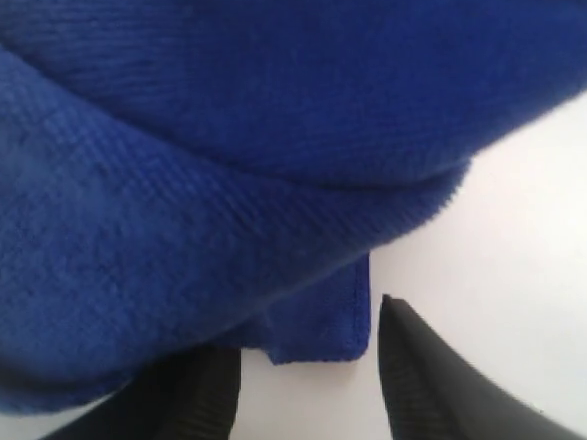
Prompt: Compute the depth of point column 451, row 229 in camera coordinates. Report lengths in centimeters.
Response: The depth is 18.8 cm.

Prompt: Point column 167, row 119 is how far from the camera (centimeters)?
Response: Roughly 6.9 cm from the viewpoint.

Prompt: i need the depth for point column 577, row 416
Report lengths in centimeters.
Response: Depth: 18.8 cm.

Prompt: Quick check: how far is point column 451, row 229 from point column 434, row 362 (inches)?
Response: 4.3 in or so.

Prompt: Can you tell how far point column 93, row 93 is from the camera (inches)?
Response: Looks like 2.6 in.

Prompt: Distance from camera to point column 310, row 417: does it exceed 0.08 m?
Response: yes

